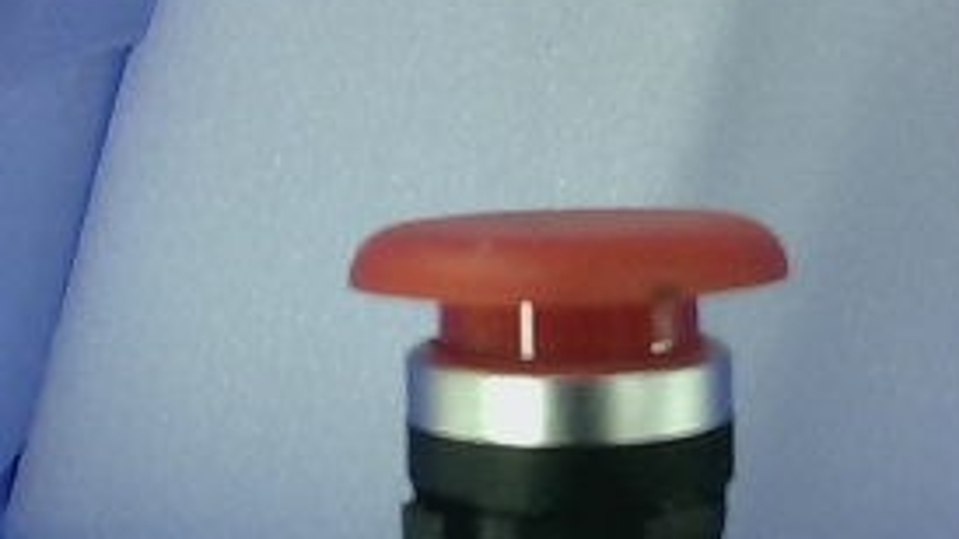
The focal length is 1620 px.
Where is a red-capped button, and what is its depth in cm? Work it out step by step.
Position in the image: (537, 288)
Endpoints: (390, 296), (754, 284)
Apparent size = √((754 − 390)² + (296 − 284)²) = 364 px
Physical size ≈ 3.4 cm
Depth = focal length × physical size / apparent size = 1620 × 3.4 / 364 = 15.1 cm
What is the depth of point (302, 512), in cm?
29.9
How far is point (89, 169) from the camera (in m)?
0.277
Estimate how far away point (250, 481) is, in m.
0.298
